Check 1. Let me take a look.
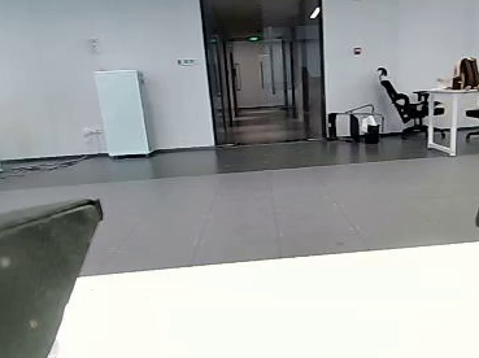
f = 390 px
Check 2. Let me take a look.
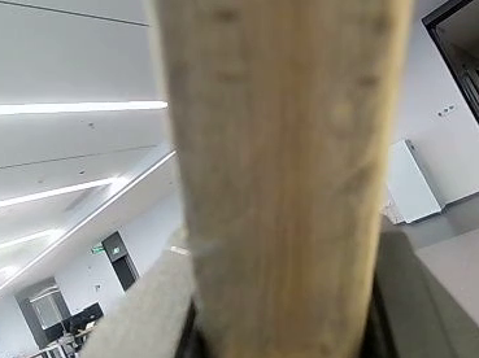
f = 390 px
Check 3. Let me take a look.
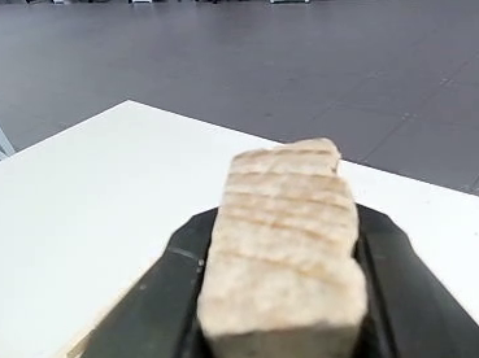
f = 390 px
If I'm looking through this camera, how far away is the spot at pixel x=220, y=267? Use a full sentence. The spot at pixel x=220, y=267 lies at roughly 6.7 centimetres from the camera.
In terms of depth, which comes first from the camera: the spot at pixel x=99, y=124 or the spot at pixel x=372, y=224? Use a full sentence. Depth-wise, of the spot at pixel x=99, y=124 and the spot at pixel x=372, y=224, the nearer is the spot at pixel x=372, y=224.
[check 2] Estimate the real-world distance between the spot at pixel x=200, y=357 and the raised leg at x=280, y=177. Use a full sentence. The spot at pixel x=200, y=357 and the raised leg at x=280, y=177 sit about 3.1 centimetres from each other.
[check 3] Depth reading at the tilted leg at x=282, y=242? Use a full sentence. Seen from the camera, the tilted leg at x=282, y=242 lies at a depth of 6.8 centimetres.
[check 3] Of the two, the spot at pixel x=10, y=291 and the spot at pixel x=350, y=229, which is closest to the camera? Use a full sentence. Between the spot at pixel x=10, y=291 and the spot at pixel x=350, y=229, the one more in the foreground is the spot at pixel x=350, y=229.
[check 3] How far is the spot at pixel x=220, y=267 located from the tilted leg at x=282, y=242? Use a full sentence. Measured in 3D, the distance from the spot at pixel x=220, y=267 to the tilted leg at x=282, y=242 is 1.1 centimetres.
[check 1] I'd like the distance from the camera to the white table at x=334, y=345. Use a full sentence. Judging by eye, the white table at x=334, y=345 is 27.3 centimetres from the camera.
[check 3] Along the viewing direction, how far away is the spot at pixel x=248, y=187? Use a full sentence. The spot at pixel x=248, y=187 is at a depth of 8.1 centimetres.
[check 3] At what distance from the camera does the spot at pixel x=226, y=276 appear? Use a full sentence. The spot at pixel x=226, y=276 sits 6.6 centimetres from the camera.
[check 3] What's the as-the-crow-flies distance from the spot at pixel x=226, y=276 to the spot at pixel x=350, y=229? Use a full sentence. The distance separating the spot at pixel x=226, y=276 and the spot at pixel x=350, y=229 is roughly 2.3 centimetres.
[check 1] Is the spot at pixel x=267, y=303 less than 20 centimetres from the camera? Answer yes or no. no
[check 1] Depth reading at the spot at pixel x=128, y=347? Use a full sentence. The depth at the spot at pixel x=128, y=347 is 30.3 centimetres.
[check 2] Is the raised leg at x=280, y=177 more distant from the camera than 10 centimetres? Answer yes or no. no
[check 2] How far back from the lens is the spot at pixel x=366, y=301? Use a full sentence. The spot at pixel x=366, y=301 appears at a camera distance of 5.8 centimetres.
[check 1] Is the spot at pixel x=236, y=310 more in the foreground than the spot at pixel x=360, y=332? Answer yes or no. no
